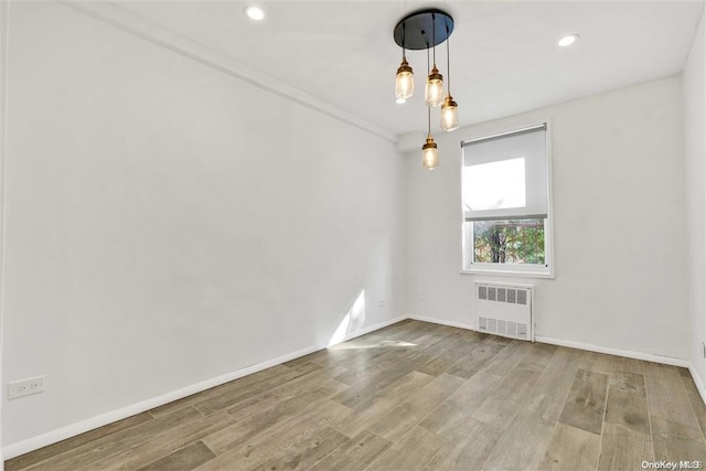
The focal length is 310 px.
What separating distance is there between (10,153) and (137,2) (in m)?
1.22

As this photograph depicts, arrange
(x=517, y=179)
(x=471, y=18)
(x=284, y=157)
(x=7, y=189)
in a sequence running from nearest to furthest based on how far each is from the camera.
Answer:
(x=7, y=189)
(x=471, y=18)
(x=284, y=157)
(x=517, y=179)

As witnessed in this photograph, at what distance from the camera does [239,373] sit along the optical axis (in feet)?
8.91

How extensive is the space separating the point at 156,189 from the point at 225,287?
0.94 meters

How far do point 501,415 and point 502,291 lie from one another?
6.44 ft

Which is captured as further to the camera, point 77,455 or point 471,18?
point 471,18

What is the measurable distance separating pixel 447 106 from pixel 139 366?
2744mm

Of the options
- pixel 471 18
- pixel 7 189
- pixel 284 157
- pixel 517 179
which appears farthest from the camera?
pixel 517 179

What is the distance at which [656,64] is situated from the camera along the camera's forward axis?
2.70 meters

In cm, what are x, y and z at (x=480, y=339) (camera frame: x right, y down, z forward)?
(154, 125, 371)

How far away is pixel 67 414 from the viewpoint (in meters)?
1.89

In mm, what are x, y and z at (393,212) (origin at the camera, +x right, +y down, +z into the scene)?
(598, -344, 4562)

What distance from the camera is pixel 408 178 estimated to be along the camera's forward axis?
4785 mm

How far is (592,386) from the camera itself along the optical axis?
250cm

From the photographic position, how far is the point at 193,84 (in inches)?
97.7

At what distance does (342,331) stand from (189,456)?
212 cm

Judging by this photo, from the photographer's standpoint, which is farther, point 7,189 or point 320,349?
point 320,349

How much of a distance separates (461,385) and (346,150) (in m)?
2.81

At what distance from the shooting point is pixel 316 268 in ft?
11.2

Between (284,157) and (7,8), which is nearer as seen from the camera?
(7,8)

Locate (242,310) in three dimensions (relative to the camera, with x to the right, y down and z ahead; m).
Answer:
(-0.99, 0.67, 2.75)

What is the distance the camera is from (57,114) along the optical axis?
1882mm

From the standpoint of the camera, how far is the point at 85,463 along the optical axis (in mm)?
1668
